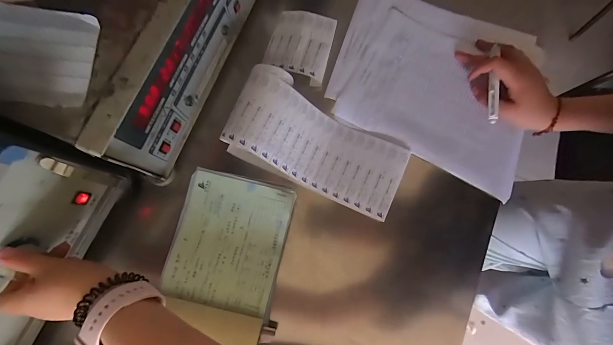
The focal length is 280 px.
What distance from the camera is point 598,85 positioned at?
942 millimetres

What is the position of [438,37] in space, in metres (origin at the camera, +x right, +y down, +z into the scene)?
(0.222, -0.227, 0.470)

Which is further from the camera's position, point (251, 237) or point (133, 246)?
point (133, 246)

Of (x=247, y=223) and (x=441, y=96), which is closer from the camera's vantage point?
(x=247, y=223)

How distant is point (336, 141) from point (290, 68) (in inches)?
5.30

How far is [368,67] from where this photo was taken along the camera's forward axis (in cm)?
45.8

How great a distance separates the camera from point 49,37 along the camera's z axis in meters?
0.302

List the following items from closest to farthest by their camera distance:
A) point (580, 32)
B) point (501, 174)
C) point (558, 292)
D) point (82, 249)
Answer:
point (82, 249) < point (501, 174) < point (558, 292) < point (580, 32)

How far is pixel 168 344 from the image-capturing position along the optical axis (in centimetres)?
22.1

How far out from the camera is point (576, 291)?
42.6cm

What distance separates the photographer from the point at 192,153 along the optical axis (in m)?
0.467

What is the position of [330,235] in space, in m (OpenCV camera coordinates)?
(0.067, 0.171, 0.760)

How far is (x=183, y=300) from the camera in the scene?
0.362m

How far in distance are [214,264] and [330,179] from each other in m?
0.199

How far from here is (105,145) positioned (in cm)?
28.5

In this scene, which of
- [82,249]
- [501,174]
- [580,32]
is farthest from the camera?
[580,32]

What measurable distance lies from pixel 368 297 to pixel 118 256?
47.2cm

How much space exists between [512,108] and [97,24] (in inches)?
21.65

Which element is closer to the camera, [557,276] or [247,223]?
[247,223]

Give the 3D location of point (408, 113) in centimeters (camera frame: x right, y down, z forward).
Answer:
(16.3, -9.3, 44.5)

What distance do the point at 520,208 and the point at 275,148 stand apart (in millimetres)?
454

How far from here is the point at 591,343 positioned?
42.0 cm

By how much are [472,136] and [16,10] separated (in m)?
0.597
